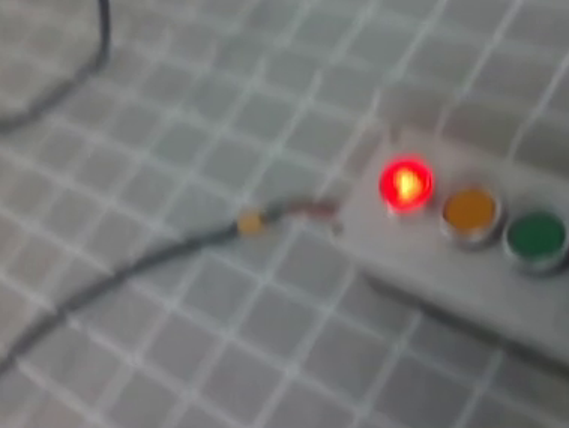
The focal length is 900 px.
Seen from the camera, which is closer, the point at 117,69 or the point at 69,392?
the point at 69,392

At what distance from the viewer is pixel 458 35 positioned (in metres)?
0.556

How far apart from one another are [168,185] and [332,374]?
0.613 ft

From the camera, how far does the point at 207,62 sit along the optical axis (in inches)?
25.28

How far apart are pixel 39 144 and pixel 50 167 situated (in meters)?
0.028

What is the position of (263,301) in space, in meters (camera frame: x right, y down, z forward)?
(-0.012, 0.050, 0.523)

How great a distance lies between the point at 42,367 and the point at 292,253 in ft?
0.571

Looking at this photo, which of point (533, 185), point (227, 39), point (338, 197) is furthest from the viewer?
point (227, 39)

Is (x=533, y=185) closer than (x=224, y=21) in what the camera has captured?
Yes

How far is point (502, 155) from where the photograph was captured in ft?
1.639

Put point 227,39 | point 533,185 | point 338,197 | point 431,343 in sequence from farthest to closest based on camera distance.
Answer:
point 227,39 → point 338,197 → point 431,343 → point 533,185

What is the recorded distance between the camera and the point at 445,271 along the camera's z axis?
40.8 centimetres

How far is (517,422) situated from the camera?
0.429m

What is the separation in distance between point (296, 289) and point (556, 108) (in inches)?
6.96

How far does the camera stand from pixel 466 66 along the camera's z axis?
21.31 inches

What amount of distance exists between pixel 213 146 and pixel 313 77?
8.0 centimetres

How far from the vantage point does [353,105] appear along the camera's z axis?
0.565m

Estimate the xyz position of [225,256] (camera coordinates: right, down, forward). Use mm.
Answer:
(-35, 25, 550)

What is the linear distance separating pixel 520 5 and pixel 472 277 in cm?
22.2

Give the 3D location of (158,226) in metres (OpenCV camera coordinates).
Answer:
(-0.081, 0.008, 0.586)

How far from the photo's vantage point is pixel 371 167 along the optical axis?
44.8cm

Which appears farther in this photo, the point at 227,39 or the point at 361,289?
the point at 227,39

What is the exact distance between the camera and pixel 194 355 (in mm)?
526
